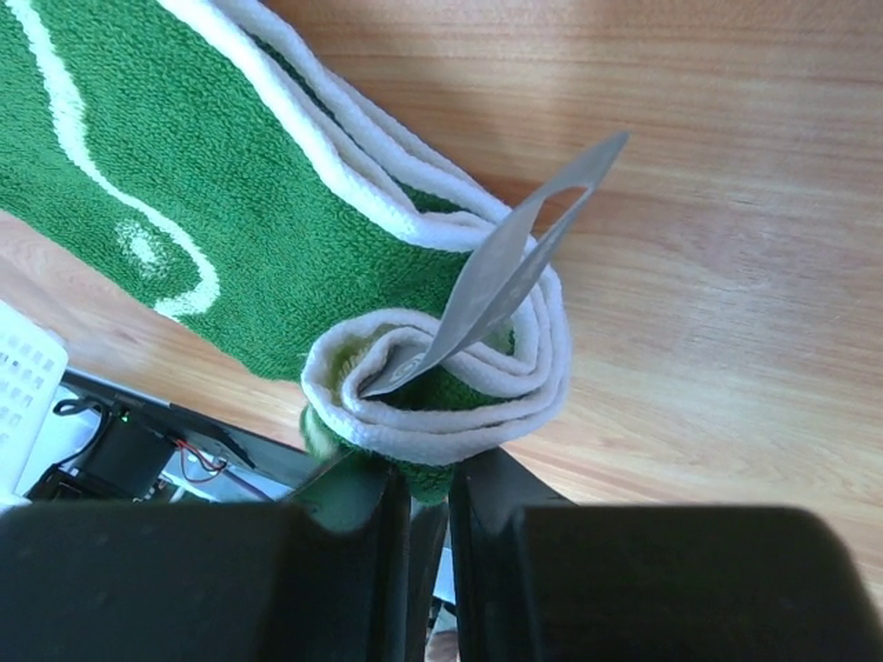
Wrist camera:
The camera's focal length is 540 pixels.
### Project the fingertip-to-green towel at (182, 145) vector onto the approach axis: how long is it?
approx. 2.4 centimeters

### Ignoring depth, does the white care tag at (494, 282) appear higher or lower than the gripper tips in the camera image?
higher

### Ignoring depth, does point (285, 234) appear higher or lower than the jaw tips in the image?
higher

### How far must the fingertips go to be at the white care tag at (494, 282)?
approx. 5.7 centimeters

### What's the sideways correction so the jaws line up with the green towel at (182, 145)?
5.4 centimeters to the left

